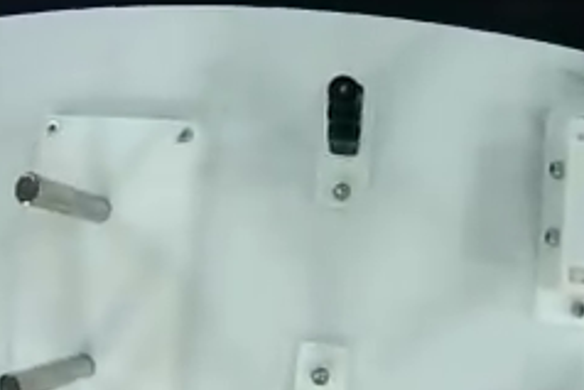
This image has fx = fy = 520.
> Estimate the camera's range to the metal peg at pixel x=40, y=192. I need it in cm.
10.9 cm
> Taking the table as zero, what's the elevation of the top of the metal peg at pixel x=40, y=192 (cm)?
5.1 cm
